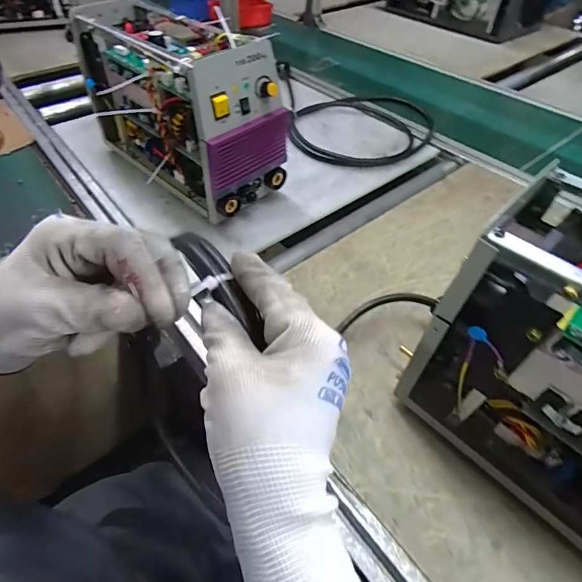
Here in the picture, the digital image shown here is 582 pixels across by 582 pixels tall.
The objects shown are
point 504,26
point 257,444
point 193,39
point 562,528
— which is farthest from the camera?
point 504,26

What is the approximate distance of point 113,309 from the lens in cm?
19.1

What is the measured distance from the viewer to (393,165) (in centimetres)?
76.9

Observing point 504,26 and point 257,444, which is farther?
point 504,26

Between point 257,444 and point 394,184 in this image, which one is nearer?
point 257,444

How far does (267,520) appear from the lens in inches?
6.45

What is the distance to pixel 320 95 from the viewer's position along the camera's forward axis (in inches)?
37.58

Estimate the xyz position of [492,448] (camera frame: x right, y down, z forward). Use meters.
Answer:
(0.186, 0.145, 0.390)

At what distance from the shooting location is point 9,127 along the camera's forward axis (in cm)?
73.4

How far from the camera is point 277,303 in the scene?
205mm

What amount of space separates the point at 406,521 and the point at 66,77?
1.182m

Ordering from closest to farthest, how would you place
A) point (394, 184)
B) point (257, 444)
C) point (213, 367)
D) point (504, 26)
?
point (257, 444) → point (213, 367) → point (394, 184) → point (504, 26)

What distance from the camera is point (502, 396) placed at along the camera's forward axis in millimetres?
361

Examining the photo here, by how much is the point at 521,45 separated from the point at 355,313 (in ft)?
4.376

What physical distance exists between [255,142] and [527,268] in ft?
1.344

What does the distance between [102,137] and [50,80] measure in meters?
0.404

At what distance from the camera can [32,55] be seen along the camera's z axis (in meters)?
1.172

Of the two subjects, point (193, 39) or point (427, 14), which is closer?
point (193, 39)

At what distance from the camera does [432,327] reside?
342 mm

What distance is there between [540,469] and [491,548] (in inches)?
3.15

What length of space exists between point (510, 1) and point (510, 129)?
67.6 centimetres

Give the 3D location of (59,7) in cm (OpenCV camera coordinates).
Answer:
(-74.0, -90.7, 116.5)

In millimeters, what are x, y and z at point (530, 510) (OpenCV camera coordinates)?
(216, 198, 387)
